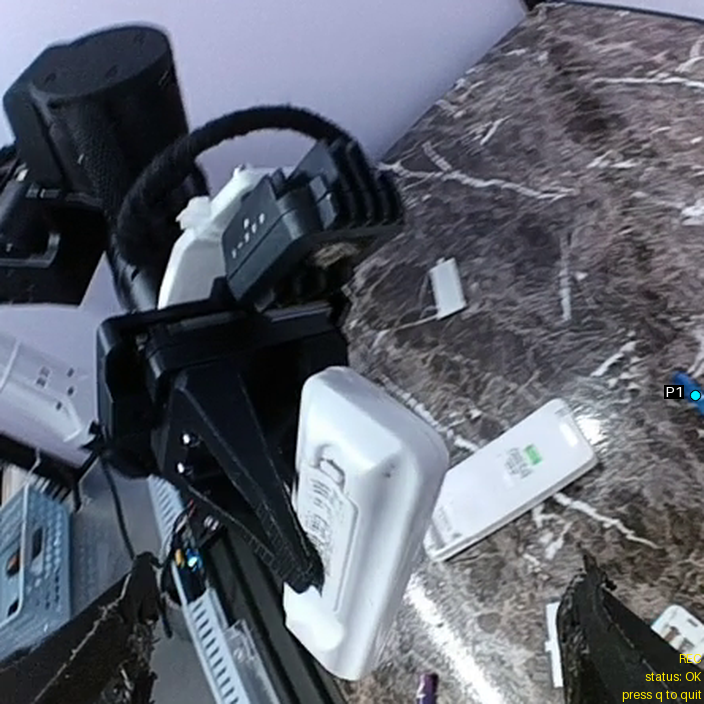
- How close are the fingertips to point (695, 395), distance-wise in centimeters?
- 30.2 centimetres away.
